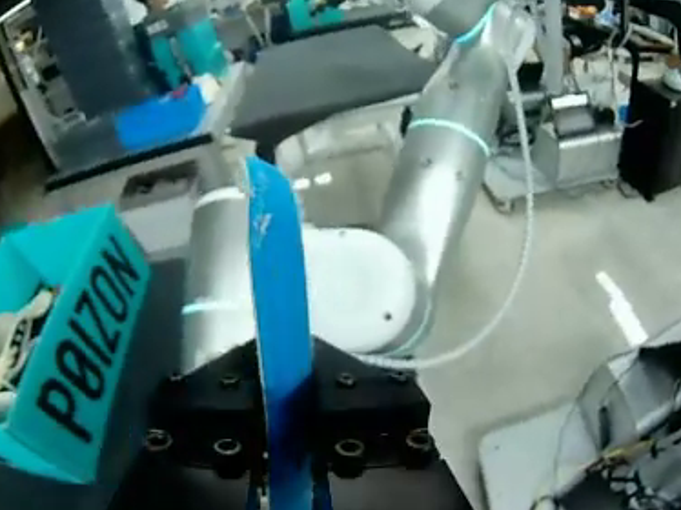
**How far away does the spot at pixel [223, 285] sit from the point where this was shot, in feet?**
About 1.0 feet.

**Tell me: the spot at pixel [605, 283] or the spot at pixel [603, 204], which is nearer the camera?**
The spot at pixel [605, 283].

**Which one's further back, the spot at pixel [337, 70] or the spot at pixel [250, 132]?**
The spot at pixel [337, 70].

**Find the distance between the spot at pixel [22, 90] and the camera. (in feet)**
About 8.6 feet.

**Please verify whether the lens is less than 10 feet from the spot at pixel [155, 24].**
Yes.

**How much is the distance from the spot at pixel [337, 70] to the spot at pixel [223, 285], in feet?**
About 4.2 feet.

**What is the true 3D distance from the spot at pixel [603, 204] to the spot at pixel [605, 283], in feet?**
About 1.7 feet.

